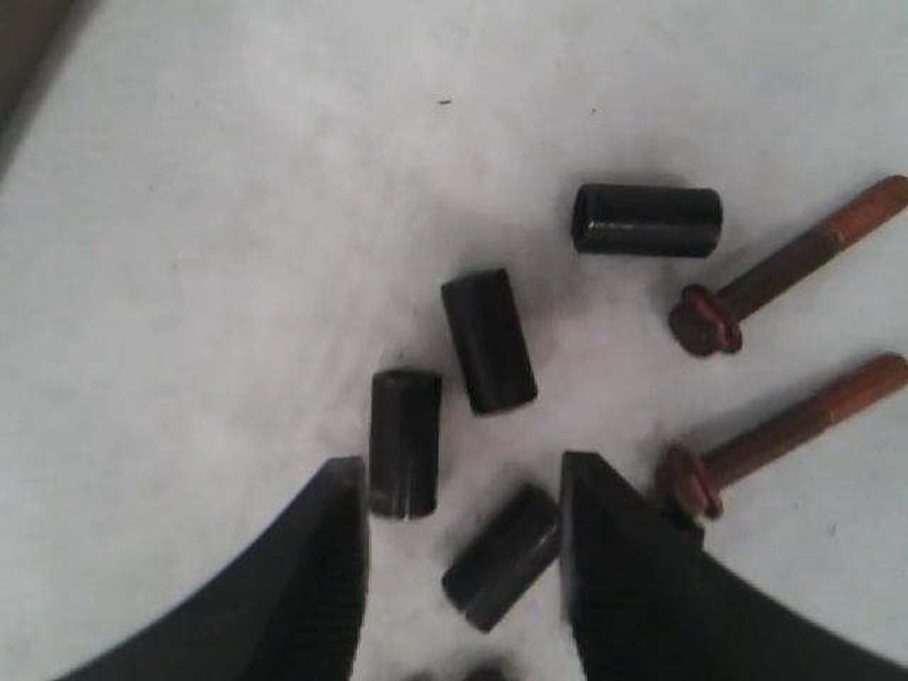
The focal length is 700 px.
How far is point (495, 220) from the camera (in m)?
0.187
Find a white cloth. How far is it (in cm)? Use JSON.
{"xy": [214, 213], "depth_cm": 17.9}
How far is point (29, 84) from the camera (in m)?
0.174
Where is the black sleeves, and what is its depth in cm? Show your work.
Position in the image: (490, 342)
Opposite edges: (471, 273), (506, 410)
Apparent span = √((506 - 471)² + (410 - 273)²) = 141 px
Real span ≈ 3.5 cm
Depth = focal length × real span / apparent span = 700 × 3.5 / 141 = 17.4 cm
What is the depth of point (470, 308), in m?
0.171
